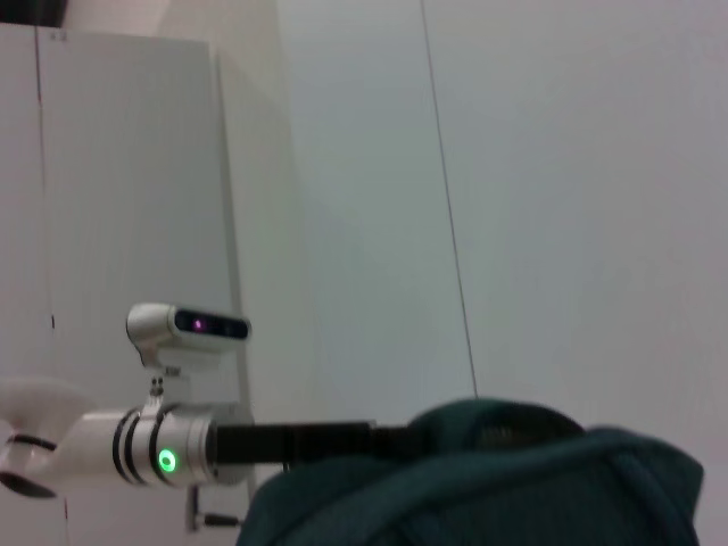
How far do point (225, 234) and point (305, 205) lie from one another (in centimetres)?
41.4

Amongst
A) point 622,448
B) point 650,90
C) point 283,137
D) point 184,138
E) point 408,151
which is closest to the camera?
point 622,448

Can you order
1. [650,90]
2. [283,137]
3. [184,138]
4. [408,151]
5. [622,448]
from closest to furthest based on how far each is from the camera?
[622,448] → [650,90] → [408,151] → [283,137] → [184,138]

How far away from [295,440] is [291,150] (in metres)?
0.896

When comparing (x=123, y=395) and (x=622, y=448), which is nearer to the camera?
(x=622, y=448)

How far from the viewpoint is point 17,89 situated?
1.428 metres

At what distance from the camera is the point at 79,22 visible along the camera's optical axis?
2822 mm

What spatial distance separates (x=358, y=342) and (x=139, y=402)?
2.074ft

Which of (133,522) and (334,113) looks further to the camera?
(133,522)

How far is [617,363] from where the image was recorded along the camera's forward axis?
2.208 ft

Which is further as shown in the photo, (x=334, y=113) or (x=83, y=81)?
(x=83, y=81)

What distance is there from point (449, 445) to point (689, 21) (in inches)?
17.61

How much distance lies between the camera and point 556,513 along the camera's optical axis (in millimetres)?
278

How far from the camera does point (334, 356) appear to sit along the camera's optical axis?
116.6 cm

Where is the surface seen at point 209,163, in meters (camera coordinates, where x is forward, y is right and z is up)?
(1.573, -0.368, 0.256)

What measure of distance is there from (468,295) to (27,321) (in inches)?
38.64

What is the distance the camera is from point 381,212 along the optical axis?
100.9cm

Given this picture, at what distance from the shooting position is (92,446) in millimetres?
499

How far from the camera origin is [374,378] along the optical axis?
1.059 metres

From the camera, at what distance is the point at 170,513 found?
1.490 meters

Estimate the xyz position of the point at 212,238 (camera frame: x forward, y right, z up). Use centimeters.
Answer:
(156.2, -36.1, 8.5)

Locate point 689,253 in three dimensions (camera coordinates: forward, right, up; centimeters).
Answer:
(60.2, 27.6, 1.9)

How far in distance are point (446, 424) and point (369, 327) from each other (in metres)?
0.699
